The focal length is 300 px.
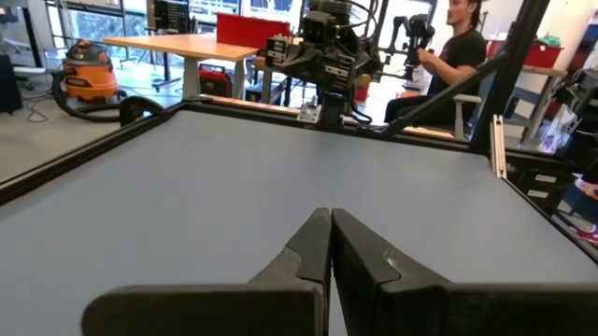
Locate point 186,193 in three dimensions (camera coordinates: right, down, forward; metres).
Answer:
(-0.155, 0.030, 0.406)

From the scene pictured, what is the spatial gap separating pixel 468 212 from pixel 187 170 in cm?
43.9

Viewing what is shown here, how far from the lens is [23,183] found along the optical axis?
372mm

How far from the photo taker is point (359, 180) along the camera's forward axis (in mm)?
517

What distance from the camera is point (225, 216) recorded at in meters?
0.371

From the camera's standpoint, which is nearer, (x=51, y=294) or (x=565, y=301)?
(x=565, y=301)

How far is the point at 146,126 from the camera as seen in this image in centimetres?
59.2

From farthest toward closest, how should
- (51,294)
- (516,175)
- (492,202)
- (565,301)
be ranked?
(516,175) → (492,202) → (51,294) → (565,301)

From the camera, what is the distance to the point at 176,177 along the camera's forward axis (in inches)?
17.34

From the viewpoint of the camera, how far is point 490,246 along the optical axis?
0.387 metres

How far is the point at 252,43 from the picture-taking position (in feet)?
7.261

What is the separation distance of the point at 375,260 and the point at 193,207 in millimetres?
347

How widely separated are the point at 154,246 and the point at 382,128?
583 millimetres

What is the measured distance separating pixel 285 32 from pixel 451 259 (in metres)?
2.145

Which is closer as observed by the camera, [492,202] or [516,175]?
[492,202]

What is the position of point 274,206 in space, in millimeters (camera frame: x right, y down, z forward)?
(-37, 48, 405)

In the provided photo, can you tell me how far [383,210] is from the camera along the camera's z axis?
0.435m

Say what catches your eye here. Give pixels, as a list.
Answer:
- seated person (457,47)
